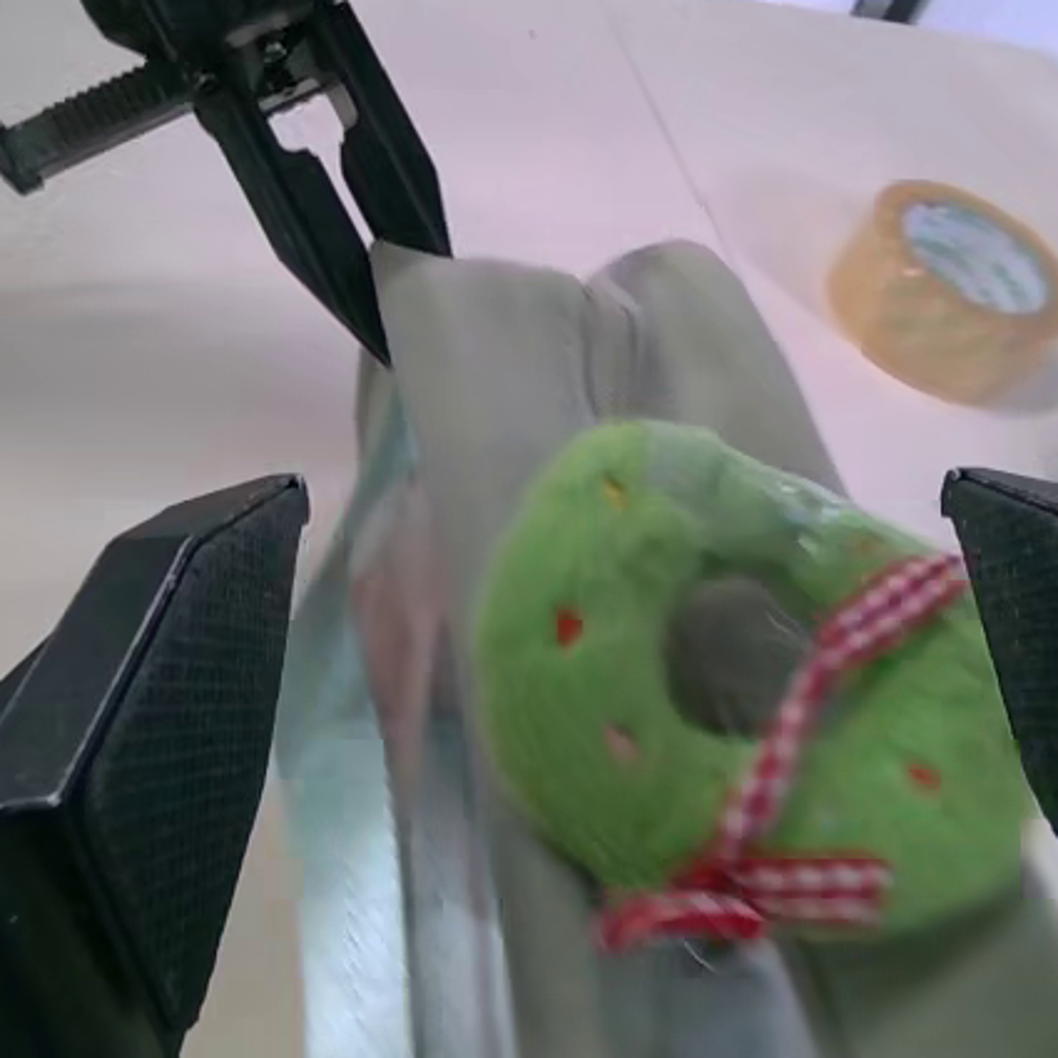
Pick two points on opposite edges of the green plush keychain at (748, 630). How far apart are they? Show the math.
True span ≈ 6.6 cm
Edges: (742, 457), (759, 934)
Span in the image = √((759 - 742)² + (934 - 457)²) = 477 px
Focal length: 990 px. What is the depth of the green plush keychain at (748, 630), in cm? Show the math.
Distance from the camera = focal length · true span / span in the image = 990 · 6.6 / 477 = 13.7 cm
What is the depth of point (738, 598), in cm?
14.1
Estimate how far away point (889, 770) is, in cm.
12.9
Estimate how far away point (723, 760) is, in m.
0.129
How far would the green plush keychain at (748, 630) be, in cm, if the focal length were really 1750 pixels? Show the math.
Distance from the camera = focal length · true span / span in the image = 1750 · 6.6 / 477 = 24.2 cm
